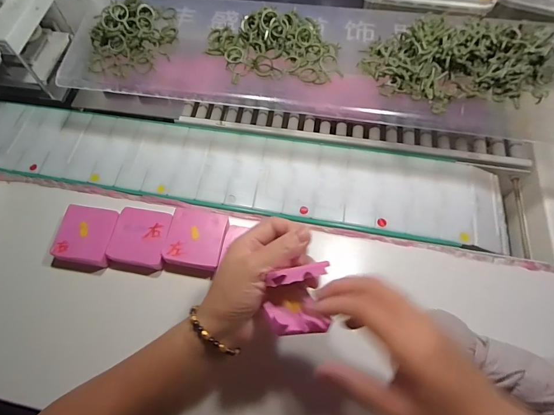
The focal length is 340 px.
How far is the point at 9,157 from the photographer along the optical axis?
0.444 m

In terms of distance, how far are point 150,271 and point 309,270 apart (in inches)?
8.48

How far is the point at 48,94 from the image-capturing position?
0.491 meters

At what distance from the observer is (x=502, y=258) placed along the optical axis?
1.413 ft

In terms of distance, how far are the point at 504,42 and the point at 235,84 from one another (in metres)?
0.285

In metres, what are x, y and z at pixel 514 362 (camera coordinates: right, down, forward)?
(0.214, 0.142, 0.335)

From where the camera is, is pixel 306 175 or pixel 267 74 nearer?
pixel 267 74

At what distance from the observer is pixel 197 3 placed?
0.455 meters

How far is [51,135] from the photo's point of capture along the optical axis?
462 millimetres

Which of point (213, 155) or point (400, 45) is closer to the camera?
point (400, 45)

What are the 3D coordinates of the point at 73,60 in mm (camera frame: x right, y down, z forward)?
(-259, -188, 408)

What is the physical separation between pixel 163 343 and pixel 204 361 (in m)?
0.039

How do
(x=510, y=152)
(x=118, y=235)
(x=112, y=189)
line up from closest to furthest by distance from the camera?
(x=118, y=235) → (x=112, y=189) → (x=510, y=152)

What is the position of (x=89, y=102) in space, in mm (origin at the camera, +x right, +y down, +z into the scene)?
(-298, -168, 512)

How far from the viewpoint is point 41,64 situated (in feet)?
1.642

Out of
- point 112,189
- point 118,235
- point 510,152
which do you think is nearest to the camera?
point 118,235

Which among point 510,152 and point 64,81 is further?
point 510,152

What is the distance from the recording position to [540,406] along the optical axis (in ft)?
1.082

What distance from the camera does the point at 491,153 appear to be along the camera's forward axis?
0.492 metres

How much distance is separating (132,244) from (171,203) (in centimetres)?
7.3

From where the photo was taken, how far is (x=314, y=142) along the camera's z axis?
482mm

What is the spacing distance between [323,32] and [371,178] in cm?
19.6

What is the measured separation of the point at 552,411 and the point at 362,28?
0.442m
